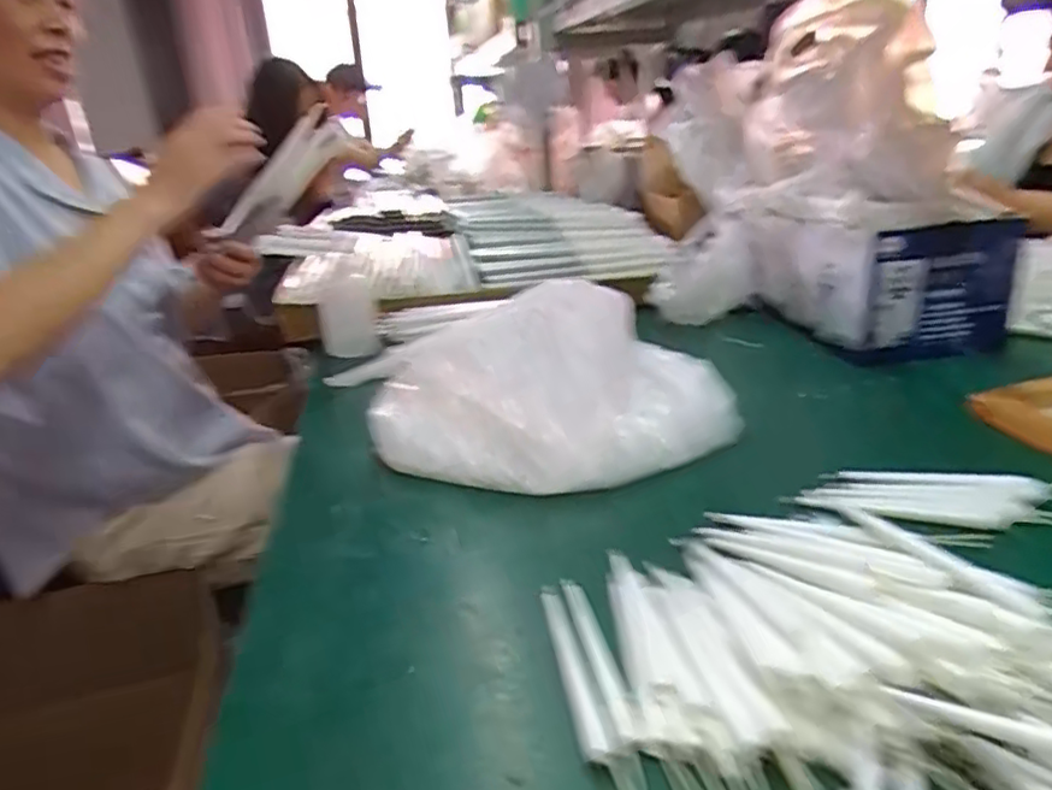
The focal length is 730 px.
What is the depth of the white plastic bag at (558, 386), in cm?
59.7
